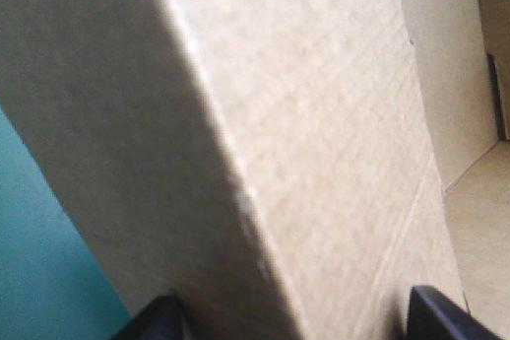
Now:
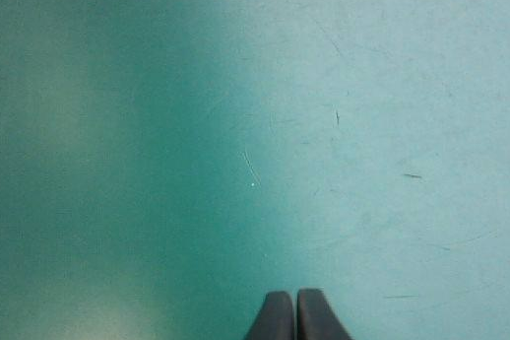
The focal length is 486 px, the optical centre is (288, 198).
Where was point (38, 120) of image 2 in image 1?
out of view
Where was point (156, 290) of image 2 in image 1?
out of view
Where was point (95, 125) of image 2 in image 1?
out of view
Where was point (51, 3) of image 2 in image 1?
out of view
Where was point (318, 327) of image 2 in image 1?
on the gripper
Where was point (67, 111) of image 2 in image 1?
out of view
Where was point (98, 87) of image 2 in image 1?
out of view
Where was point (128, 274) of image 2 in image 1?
out of view
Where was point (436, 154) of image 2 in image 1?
out of view
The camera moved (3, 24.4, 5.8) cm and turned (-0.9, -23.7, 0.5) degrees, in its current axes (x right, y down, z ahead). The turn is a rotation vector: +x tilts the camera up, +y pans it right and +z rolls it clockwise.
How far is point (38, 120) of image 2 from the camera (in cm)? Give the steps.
Same point in image 1: out of view, so can't triangulate
Estimated depth ≈ 26.5 cm
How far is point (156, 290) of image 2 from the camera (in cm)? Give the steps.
Same point in image 1: out of view, so can't triangulate
Estimated depth ≈ 24.1 cm
